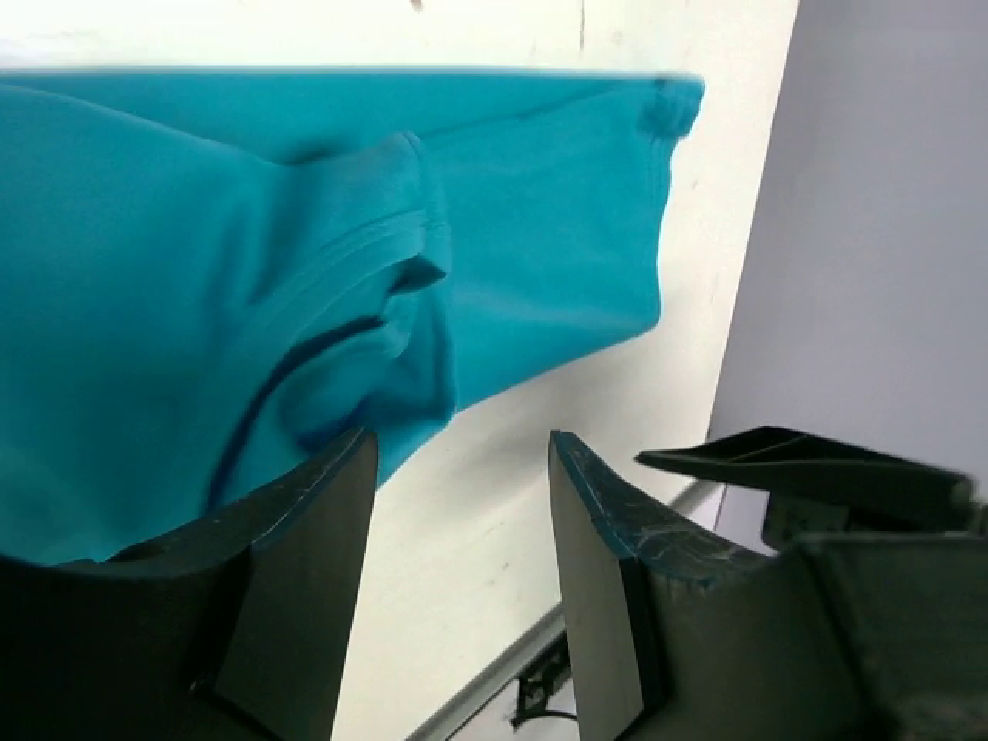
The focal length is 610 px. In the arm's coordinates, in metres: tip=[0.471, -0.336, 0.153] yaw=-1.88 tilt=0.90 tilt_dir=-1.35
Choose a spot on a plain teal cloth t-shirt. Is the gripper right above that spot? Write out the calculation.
Plain teal cloth t-shirt: at (255, 266)
Where the gripper would land: (296, 354)
Offset right in the image ≈ -0.005 m
Offset up in the image ≈ 0.028 m
Image right, in the arm's axes = (cos(yaw), sin(yaw)) = (cos(-1.88), sin(-1.88)) = (-0.304, -0.953)
Image up, in the arm's axes = (-sin(yaw), cos(yaw)) = (0.953, -0.304)
Move = offset right × image right + offset up × image up = -0.005 × (-0.304, -0.953) + 0.028 × (0.953, -0.304) = (0.028, -0.004) m
Target = tip + move = (0.471, -0.336) + (0.028, -0.004) = (0.499, -0.340) m
Length of the move = √(0.028² + (-0.004)²) = 0.028 m
Lined up (within 0.02 m)? 0.028 ≥ 0.02, so no
